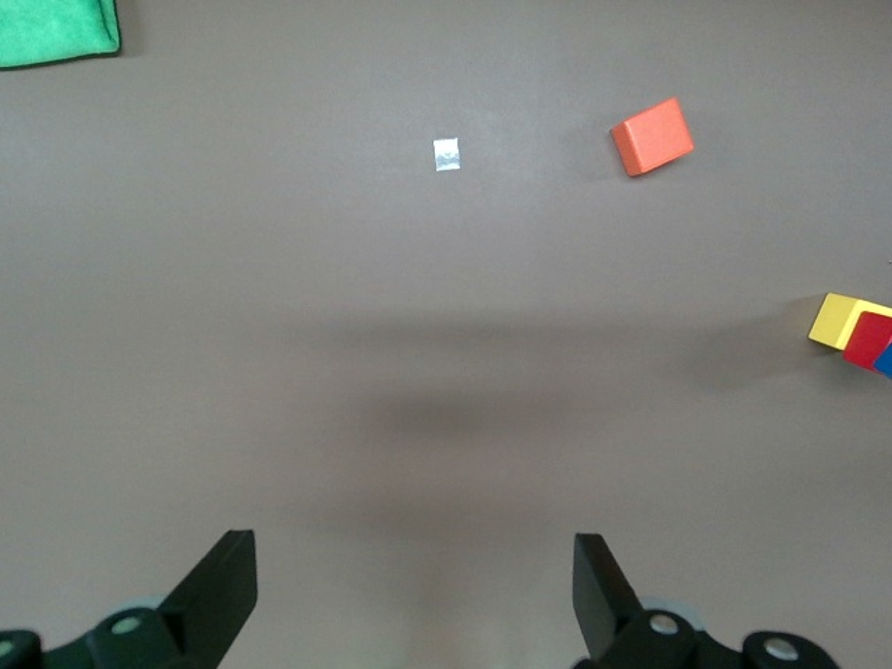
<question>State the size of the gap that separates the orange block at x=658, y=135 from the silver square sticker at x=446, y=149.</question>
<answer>144 millimeters.</answer>
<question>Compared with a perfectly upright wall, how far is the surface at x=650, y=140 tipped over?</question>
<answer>89°.</answer>
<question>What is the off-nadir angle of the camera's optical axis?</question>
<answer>13°.</answer>
